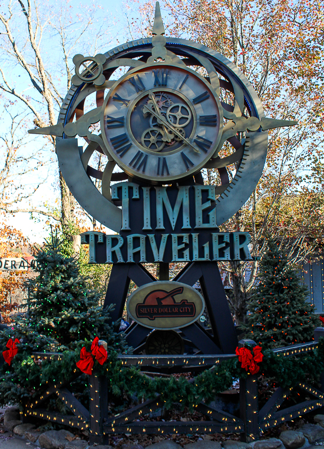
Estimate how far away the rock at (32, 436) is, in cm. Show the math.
Endpoints: (24, 433), (41, 433)
Real size ≈ 22.2 cm
Size in the image = 41 − 24 = 17 px
Focal length ≈ 370 px
Distance = focal length × real size ÷ size in the image = 370 × 22.2 ÷ 17 = 483.2 cm
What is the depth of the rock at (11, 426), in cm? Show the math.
Endpoints: (4, 423), (21, 423)
Real size ≈ 24.9 cm
Size in the image = 21 − 4 = 17 px
Distance = focal length × real size ÷ size in the image = 370 × 24.9 ÷ 17 = 541.9 cm
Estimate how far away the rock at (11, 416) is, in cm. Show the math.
Endpoints: (17, 407), (4, 424)
Real size ≈ 31.5 cm
Size in the image = √((17 − 4)² + (424 − 407)²) = 21 px
Distance = focal length × real size ÷ size in the image = 370 × 31.5 ÷ 21 = 555.0 cm
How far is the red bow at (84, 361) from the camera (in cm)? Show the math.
Endpoints: (84, 347), (84, 373)
Real size ≈ 32.0 cm
Size in the image = 373 − 347 = 26 px
Distance = focal length × real size ÷ size in the image = 370 × 32.0 ÷ 26 = 455.4 cm
